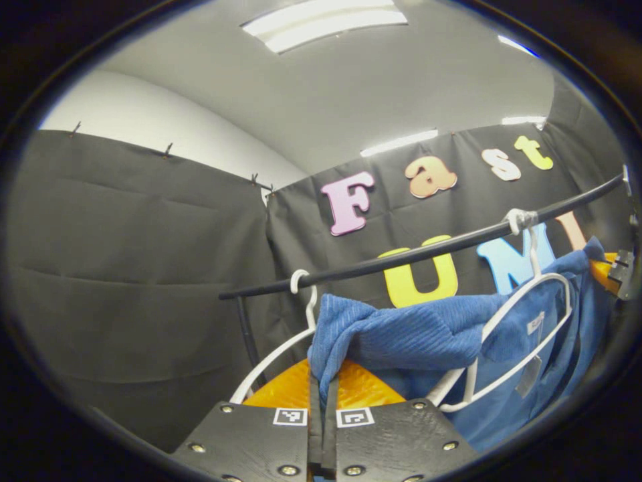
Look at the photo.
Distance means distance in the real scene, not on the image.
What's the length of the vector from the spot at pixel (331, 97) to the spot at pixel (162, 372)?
255 centimeters

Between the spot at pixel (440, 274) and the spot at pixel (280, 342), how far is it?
77 centimeters

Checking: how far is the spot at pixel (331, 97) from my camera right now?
169 centimeters

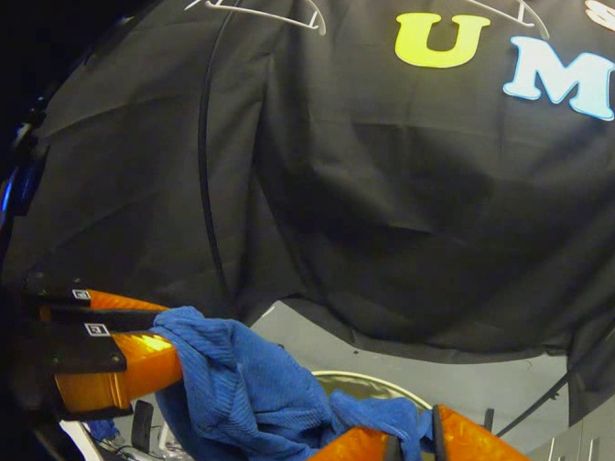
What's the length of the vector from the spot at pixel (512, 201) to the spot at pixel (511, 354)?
77 centimeters

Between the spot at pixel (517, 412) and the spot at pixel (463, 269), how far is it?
71 centimeters

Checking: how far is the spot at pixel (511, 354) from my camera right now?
90 centimeters

